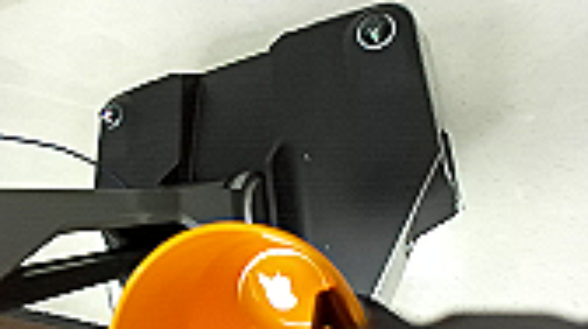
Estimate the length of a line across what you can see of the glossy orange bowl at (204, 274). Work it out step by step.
Actual size ≈ 8.8 cm
Edge pixels: (131, 274), (341, 274)
Size in pixels = 341 - 131 = 210 px
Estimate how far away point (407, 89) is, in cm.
42.7
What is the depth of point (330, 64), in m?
0.47
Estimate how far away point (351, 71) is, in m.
0.46
